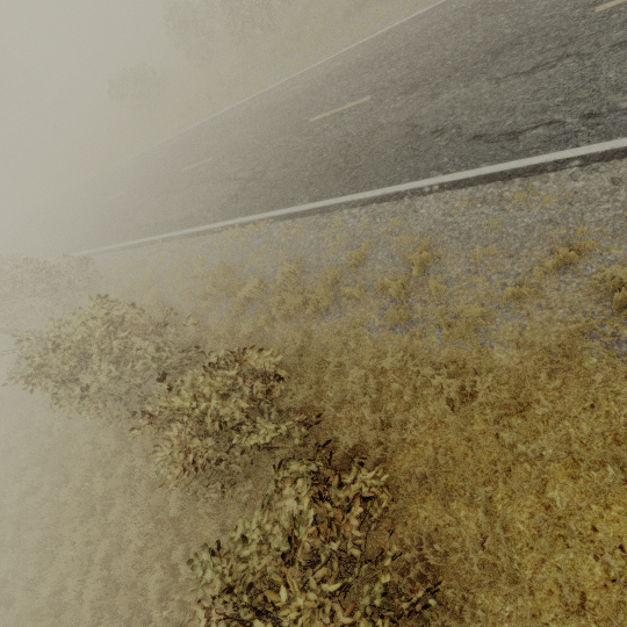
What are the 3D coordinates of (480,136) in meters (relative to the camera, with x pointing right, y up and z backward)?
(3.49, 3.70, -7.84)

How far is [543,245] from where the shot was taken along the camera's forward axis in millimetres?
6222

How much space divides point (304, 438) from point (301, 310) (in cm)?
292

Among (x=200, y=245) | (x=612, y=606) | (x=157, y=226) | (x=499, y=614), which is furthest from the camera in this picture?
(x=157, y=226)

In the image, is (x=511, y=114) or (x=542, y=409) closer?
(x=542, y=409)

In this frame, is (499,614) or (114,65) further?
(114,65)

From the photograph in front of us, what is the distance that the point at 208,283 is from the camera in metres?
11.2

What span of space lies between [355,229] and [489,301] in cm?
378

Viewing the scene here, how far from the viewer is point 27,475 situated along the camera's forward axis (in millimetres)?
12040

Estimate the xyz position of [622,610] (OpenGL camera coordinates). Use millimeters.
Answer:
(3397, -3260, -4034)

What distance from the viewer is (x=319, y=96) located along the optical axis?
41.3 feet

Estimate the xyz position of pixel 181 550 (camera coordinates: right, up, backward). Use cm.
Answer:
(-259, -468, -725)

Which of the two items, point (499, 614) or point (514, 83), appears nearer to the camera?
point (499, 614)

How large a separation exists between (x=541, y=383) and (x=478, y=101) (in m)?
6.37

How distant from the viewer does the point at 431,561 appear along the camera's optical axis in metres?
4.90

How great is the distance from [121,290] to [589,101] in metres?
14.5

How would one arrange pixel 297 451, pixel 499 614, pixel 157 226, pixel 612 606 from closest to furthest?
pixel 612 606
pixel 499 614
pixel 297 451
pixel 157 226

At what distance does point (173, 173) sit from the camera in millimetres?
17137

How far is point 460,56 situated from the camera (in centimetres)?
934

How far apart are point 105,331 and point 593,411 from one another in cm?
920
